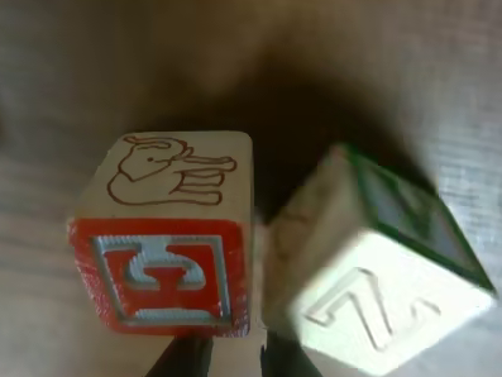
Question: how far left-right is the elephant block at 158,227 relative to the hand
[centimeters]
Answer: 1.1 left

